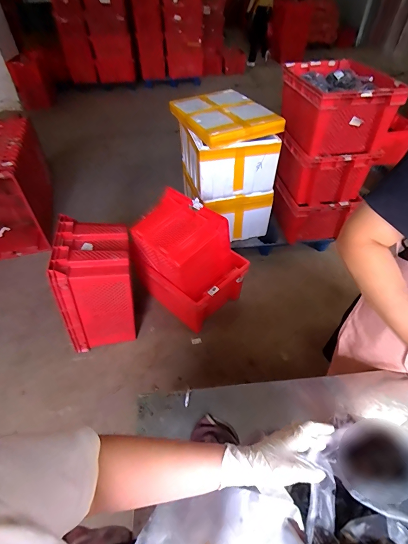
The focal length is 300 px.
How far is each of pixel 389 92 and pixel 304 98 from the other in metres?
0.347

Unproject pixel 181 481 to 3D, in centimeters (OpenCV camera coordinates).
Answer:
(-2.8, 26.3, 37.3)

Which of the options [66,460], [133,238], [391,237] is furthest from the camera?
[133,238]

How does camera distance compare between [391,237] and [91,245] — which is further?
[91,245]

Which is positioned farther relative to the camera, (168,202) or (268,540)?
(168,202)

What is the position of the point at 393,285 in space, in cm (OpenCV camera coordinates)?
(32.0, 2.2, 50.1)

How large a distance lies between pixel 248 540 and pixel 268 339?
1.100m

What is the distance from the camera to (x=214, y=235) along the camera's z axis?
1.283 meters

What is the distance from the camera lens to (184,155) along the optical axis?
5.712 ft

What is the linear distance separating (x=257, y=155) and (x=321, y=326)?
90.4cm

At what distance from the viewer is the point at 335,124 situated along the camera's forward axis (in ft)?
4.356

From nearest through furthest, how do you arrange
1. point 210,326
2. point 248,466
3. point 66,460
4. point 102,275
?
point 66,460, point 248,466, point 102,275, point 210,326

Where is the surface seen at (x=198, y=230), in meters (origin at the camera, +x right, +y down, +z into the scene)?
(-0.023, -0.179, 1.298)

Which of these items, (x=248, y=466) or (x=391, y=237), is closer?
(x=248, y=466)

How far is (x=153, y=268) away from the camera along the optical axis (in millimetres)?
1487

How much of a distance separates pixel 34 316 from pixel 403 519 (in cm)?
167.2

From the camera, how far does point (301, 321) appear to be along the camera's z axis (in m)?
1.517

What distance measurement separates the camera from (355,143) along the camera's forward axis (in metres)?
1.382

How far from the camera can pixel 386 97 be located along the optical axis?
48.71 inches

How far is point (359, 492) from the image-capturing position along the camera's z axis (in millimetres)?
443

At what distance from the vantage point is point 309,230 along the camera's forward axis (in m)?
1.744

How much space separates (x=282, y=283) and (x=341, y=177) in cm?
61.9

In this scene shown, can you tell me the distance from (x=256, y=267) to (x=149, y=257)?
2.204 feet
